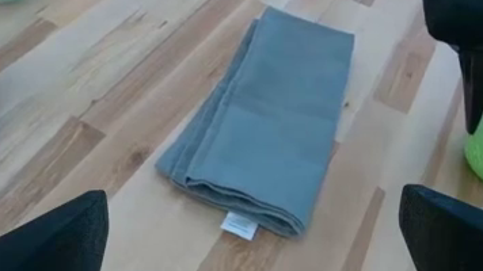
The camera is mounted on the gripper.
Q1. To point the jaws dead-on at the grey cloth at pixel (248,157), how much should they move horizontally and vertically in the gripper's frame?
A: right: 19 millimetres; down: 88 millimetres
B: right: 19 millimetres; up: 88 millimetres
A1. A: right: 19 millimetres; down: 88 millimetres

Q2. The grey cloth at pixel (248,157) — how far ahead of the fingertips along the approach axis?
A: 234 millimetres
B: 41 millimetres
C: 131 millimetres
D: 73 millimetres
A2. A: 234 millimetres

